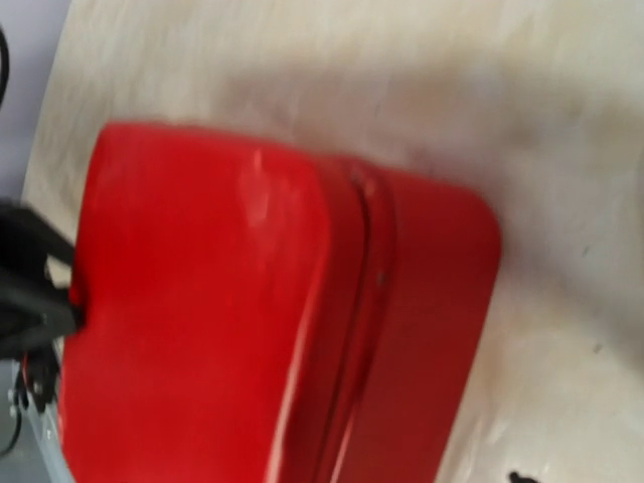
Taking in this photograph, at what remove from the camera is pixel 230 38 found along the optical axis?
0.893 feet

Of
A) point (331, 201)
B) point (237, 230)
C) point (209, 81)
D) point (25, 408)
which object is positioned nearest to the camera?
point (331, 201)

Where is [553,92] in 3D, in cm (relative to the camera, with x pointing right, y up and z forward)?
(7.1, 4.5, 14.3)

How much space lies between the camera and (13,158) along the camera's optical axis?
2.023ft

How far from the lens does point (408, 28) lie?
185mm

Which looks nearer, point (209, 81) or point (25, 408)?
point (209, 81)

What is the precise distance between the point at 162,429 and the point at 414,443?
85 mm

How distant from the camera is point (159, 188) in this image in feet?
0.58

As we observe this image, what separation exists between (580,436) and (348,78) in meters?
0.15

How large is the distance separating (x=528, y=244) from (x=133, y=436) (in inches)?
6.15

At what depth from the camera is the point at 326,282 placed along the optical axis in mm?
113

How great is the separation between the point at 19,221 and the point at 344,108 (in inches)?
7.45

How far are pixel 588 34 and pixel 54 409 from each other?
51.2cm

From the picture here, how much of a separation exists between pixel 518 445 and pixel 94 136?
0.41m

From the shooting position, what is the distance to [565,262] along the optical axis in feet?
0.45

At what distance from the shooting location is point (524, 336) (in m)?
0.14

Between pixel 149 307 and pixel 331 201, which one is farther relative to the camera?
pixel 149 307

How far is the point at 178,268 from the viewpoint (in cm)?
16.1

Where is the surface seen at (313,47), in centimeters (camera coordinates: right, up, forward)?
(-0.2, 8.7, 22.2)

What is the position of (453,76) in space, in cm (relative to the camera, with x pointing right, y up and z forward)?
(4.7, 5.7, 16.9)

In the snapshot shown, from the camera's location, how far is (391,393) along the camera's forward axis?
0.432 ft

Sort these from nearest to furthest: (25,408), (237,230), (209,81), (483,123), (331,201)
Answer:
(331,201), (237,230), (483,123), (209,81), (25,408)

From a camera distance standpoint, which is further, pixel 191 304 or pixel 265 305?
pixel 191 304
